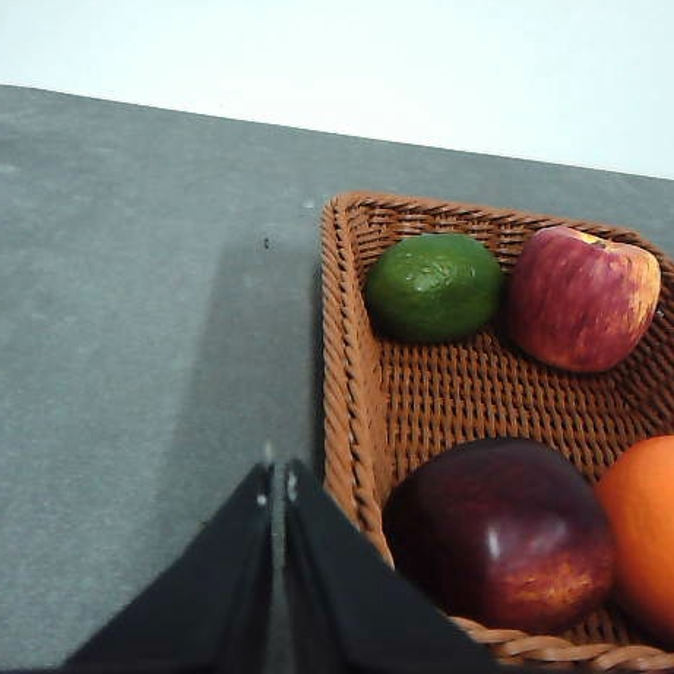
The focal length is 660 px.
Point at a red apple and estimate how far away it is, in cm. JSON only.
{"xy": [582, 294], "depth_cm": 32.3}
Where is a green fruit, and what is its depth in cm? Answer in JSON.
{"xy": [436, 282], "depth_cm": 33.4}
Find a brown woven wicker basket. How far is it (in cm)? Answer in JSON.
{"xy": [401, 402], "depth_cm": 32.1}
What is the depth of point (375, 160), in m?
0.67
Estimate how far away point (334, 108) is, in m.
0.71
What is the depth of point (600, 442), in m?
0.32
